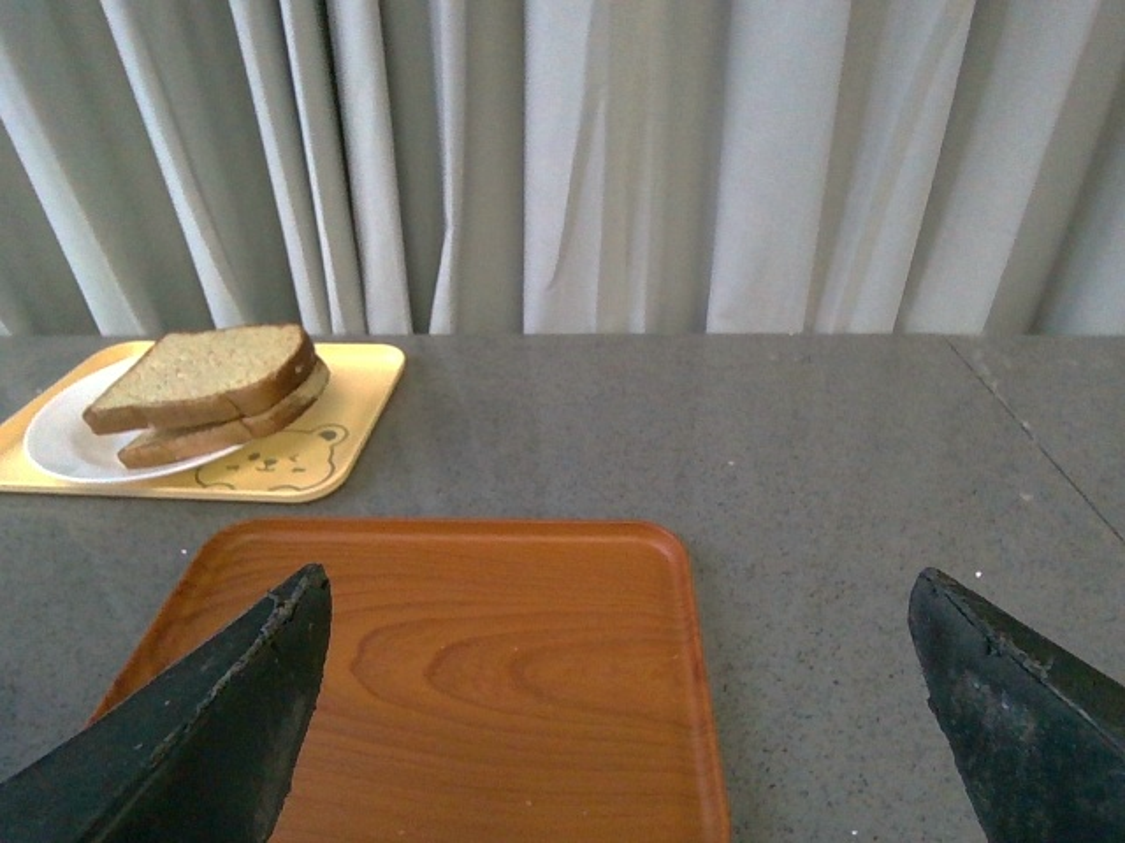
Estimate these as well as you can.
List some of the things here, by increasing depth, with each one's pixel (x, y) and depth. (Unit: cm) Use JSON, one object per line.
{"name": "brown wooden tray", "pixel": [491, 682], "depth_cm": 36.4}
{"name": "bread slice", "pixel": [152, 448], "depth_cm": 50.8}
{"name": "bread slice", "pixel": [211, 376], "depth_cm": 51.6}
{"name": "yellow tray", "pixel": [310, 459], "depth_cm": 53.3}
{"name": "white plate", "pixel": [57, 441], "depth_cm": 54.2}
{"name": "white curtain", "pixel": [331, 165], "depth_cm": 62.0}

